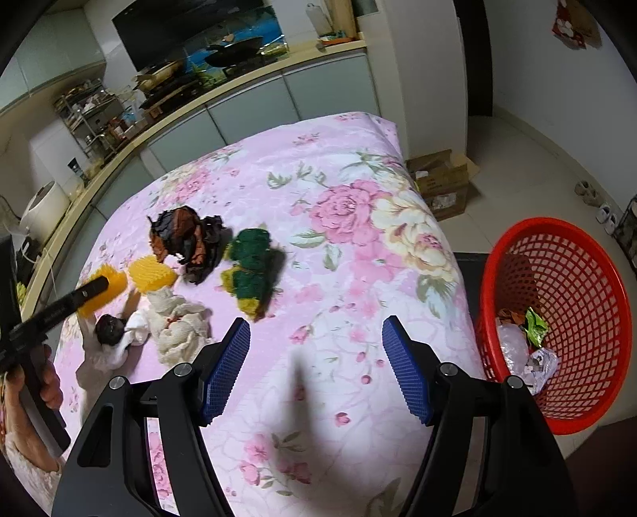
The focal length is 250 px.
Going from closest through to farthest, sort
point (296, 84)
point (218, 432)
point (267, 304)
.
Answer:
1. point (218, 432)
2. point (267, 304)
3. point (296, 84)

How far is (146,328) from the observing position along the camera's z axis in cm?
19.9

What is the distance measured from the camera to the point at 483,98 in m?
1.386

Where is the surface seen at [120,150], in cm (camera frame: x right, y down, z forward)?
(-107.5, -61.1, 91.8)

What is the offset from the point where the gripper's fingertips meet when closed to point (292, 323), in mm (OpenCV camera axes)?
(-18, 8, 43)

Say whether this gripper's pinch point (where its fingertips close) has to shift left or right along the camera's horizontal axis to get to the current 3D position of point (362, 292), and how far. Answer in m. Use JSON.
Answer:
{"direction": "right", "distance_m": 0.031}

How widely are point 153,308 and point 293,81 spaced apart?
1.043 meters

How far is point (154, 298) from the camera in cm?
17.4

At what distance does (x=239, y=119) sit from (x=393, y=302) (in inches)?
42.90

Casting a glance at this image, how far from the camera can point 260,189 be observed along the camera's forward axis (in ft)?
0.948

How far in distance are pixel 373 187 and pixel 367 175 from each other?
0.024 meters

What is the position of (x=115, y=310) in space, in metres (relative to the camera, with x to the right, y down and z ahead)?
(-0.279, 0.069, 0.251)

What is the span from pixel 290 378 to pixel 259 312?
0.196ft

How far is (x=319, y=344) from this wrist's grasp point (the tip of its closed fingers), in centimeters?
3.3

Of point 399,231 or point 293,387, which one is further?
point 399,231

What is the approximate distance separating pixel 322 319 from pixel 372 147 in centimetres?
22.7

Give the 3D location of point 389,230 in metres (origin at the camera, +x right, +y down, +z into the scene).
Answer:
(0.060, -0.025, 0.193)

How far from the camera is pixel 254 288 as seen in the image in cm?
17.7

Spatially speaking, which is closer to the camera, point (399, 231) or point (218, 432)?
point (218, 432)

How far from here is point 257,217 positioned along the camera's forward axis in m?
0.258

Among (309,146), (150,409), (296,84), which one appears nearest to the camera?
(150,409)

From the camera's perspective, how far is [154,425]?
144 mm

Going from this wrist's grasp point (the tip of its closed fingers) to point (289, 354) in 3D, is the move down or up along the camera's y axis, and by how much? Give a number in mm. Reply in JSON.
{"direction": "down", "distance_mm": 27}

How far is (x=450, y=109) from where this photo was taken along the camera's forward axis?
0.748 meters

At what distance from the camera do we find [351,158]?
0.273 meters

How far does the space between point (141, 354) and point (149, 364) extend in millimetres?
20

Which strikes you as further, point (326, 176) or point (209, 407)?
point (326, 176)
